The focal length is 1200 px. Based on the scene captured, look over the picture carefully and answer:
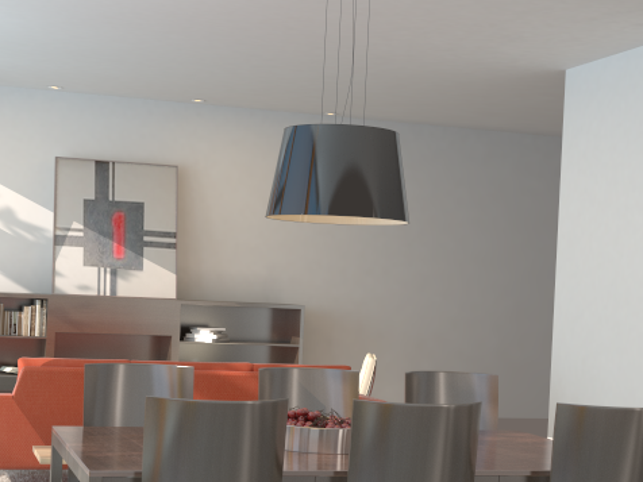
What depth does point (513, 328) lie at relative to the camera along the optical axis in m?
13.3

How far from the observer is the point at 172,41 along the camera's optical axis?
9105mm

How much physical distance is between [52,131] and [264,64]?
2.87 meters

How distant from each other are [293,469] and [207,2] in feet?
14.7

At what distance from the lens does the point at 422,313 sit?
42.4 feet

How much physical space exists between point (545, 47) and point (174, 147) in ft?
14.9

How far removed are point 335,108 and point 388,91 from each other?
1.27 metres

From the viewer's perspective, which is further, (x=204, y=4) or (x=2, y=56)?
(x=2, y=56)

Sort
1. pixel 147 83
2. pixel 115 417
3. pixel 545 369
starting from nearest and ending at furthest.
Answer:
pixel 115 417 < pixel 147 83 < pixel 545 369

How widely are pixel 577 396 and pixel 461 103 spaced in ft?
11.4

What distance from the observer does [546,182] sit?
1344cm

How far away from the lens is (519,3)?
7.51 m

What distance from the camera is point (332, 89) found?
10985 mm

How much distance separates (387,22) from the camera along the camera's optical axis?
818 centimetres

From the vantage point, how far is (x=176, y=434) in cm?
371

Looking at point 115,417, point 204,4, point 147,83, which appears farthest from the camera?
point 147,83

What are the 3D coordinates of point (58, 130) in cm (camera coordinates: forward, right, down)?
(1175, -257, -108)

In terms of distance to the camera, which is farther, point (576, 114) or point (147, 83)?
point (147, 83)

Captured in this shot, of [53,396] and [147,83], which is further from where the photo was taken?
[147,83]

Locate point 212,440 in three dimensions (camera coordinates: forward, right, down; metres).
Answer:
(3.71, -0.34, 0.62)

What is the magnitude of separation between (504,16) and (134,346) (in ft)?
16.8

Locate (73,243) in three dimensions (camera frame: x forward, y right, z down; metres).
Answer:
(11.48, -2.38, 0.03)

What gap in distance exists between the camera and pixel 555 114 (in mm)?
11859
